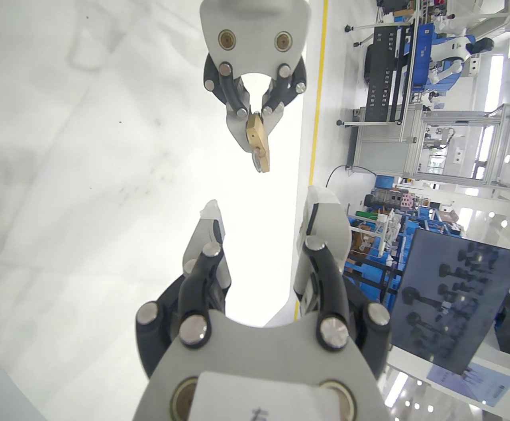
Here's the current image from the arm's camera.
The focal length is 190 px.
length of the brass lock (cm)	5.7
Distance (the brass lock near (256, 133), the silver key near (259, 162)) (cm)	3.2
